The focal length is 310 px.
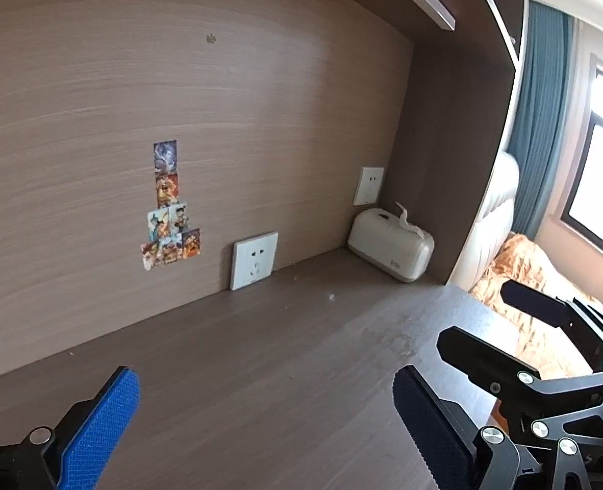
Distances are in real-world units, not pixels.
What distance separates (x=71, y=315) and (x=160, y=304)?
0.433 ft

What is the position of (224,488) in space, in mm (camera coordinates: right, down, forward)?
(-66, 225, 220)

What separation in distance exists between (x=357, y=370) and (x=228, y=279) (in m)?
0.241

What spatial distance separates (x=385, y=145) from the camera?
2.111ft

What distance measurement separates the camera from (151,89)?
0.268m

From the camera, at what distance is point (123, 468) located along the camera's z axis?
207 millimetres

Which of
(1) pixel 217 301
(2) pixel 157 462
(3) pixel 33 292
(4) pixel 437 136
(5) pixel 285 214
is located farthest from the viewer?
(4) pixel 437 136

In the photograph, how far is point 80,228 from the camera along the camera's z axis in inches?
10.75

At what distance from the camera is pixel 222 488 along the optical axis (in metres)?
0.220

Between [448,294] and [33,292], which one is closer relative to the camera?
[33,292]

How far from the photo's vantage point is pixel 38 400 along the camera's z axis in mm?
229

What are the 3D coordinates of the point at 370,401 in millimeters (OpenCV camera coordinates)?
(90, 191, 349)

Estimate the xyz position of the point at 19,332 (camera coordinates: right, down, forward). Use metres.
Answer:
(-0.327, 0.091, 0.244)

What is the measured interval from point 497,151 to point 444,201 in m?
0.165

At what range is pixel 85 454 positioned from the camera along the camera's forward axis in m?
0.054

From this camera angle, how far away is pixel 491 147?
0.516 metres

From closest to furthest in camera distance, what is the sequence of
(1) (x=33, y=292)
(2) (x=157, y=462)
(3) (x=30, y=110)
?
(3) (x=30, y=110) → (2) (x=157, y=462) → (1) (x=33, y=292)

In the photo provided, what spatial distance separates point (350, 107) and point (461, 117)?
0.244 metres

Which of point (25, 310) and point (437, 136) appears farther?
point (437, 136)

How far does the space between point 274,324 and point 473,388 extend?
32.9cm

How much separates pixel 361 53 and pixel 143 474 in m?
0.654

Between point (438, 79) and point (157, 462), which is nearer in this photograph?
point (157, 462)

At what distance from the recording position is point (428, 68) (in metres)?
0.557
